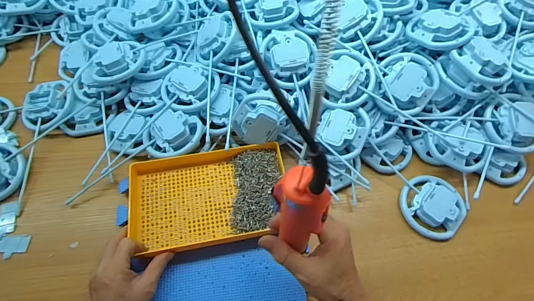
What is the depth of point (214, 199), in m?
0.477
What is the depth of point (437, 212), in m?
0.488
